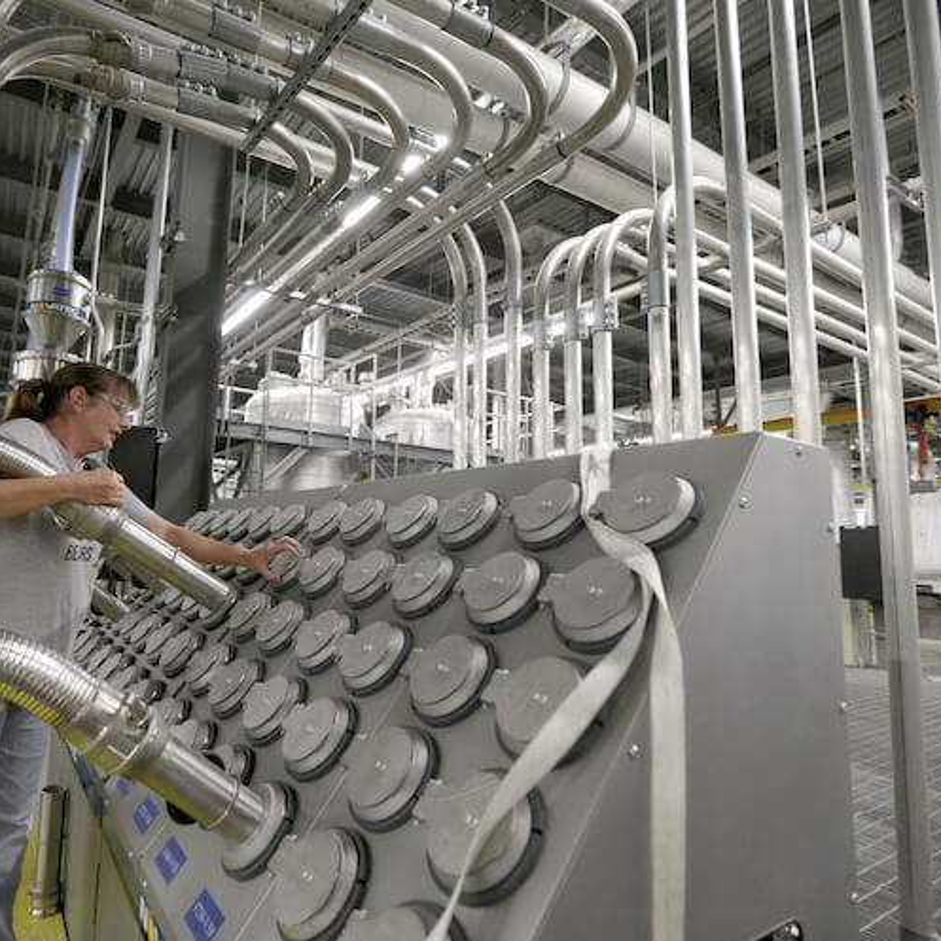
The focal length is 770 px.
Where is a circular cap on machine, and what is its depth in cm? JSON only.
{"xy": [461, 830], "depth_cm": 86.1}
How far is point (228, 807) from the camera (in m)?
1.030
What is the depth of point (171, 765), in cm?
102.8
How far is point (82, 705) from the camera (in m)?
1.002
